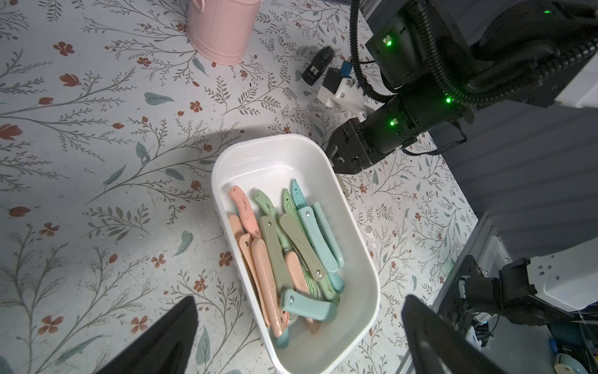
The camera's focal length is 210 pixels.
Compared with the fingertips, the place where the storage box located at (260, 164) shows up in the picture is higher.
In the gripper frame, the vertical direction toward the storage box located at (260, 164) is down.
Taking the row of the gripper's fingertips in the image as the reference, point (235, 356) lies below it.
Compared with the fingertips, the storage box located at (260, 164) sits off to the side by 6 cm left.
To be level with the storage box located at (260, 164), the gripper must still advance 22 cm.
